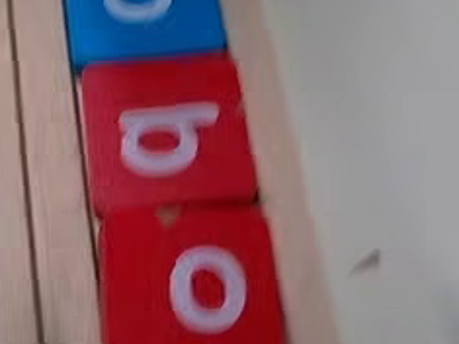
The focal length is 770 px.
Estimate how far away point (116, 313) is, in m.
0.120
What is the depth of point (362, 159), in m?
0.143
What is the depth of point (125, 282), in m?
0.122
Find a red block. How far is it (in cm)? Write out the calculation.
Position in the image: (190, 292)
Endpoints: (102, 302), (277, 296)
Apparent span = √((277 − 102)² + (302 − 296)²) = 175 px
Actual span ≈ 2.8 cm
Distance from the camera = focal length × actual span ÷ apparent span = 770 × 2.8 ÷ 175 = 12.3 cm
